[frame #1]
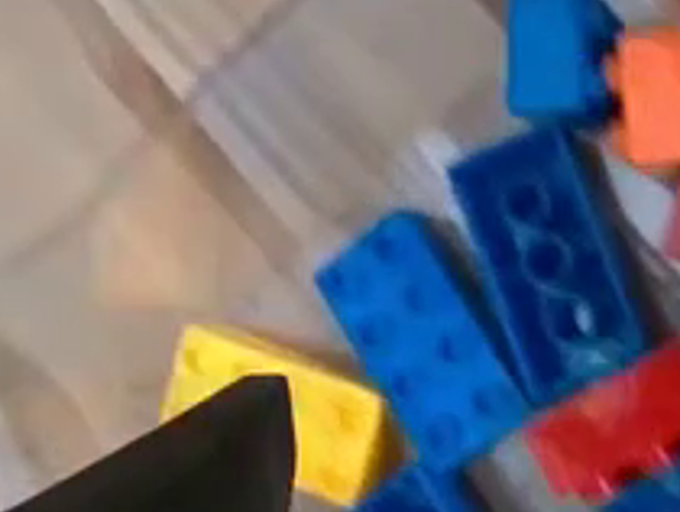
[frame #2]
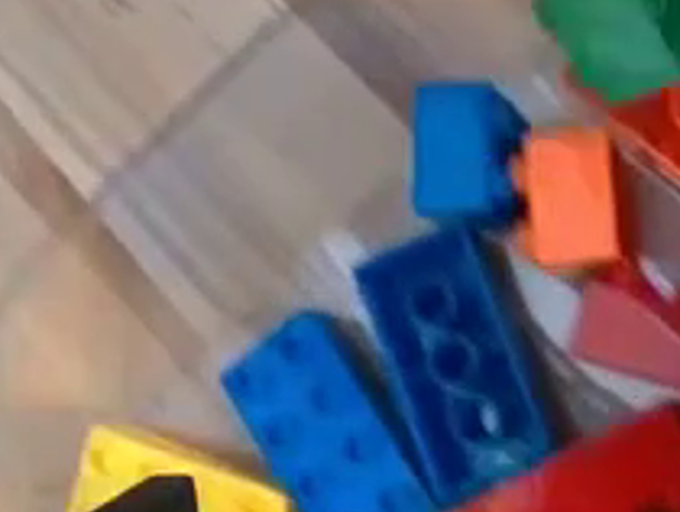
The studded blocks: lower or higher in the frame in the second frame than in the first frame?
lower
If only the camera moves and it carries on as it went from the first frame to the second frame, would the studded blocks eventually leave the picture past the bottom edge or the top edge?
the bottom edge
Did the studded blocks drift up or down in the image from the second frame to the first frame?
up
